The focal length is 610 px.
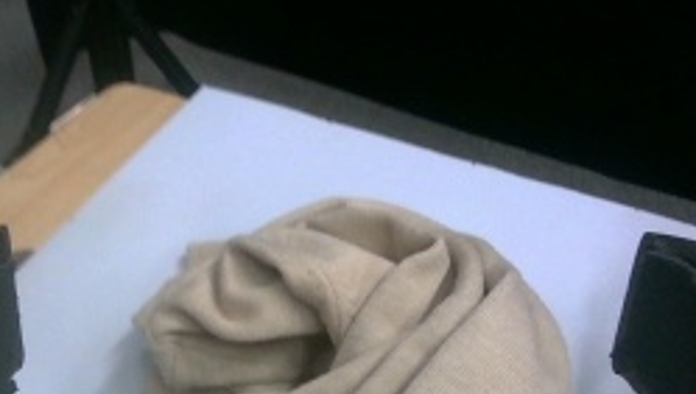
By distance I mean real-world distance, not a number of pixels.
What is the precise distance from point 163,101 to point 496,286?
41.6 cm

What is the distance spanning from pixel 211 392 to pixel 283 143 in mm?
256

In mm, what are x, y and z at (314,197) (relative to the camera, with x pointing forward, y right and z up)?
(469, -27, 0)

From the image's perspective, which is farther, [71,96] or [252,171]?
[71,96]

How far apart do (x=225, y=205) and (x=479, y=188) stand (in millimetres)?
201

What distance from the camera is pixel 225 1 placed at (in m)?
1.180

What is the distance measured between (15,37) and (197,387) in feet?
6.071

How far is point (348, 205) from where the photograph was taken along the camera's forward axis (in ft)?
1.112

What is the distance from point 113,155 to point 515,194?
33.3cm

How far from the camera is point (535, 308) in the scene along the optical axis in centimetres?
26.9

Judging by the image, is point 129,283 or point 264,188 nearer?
point 129,283

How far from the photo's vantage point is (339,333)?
27.6cm

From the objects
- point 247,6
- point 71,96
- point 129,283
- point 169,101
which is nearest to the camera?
point 129,283

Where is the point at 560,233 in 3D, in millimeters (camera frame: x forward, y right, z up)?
(473, 154, -28)

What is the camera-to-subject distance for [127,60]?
58.85 inches

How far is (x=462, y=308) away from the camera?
0.801 feet

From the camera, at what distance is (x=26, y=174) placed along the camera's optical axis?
18.47 inches

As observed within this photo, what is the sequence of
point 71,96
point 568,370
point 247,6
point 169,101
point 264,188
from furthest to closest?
1. point 71,96
2. point 247,6
3. point 169,101
4. point 264,188
5. point 568,370

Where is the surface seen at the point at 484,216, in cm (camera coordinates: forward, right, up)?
(47.7, 10.1, -1.5)

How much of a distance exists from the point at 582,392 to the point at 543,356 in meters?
0.150

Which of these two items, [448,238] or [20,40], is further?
[20,40]

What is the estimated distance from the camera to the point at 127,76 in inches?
59.93

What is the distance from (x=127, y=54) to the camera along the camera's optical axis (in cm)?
148.4
